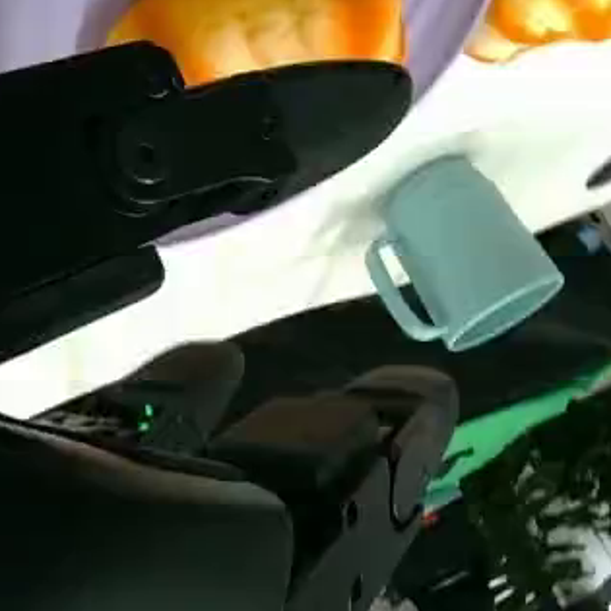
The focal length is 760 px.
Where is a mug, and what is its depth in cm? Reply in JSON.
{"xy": [478, 268], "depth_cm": 42.0}
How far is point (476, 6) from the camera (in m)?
0.279
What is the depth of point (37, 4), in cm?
21.0
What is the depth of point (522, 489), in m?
4.008
